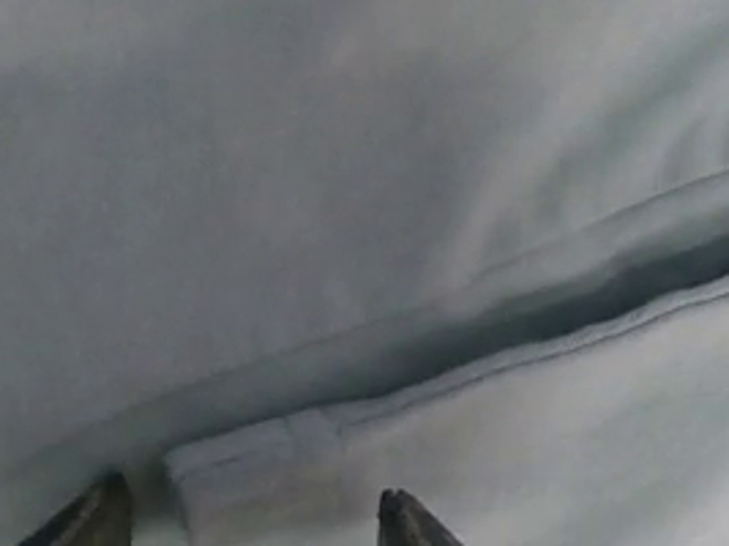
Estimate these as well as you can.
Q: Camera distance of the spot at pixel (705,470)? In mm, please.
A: 185 millimetres
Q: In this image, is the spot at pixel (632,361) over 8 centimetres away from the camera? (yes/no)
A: yes
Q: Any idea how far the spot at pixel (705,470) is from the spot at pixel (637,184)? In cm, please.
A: 6.1 centimetres
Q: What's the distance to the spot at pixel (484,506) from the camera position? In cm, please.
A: 17.1 centimetres
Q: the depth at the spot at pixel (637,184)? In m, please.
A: 0.151 metres
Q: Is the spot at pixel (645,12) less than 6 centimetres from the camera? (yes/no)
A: no
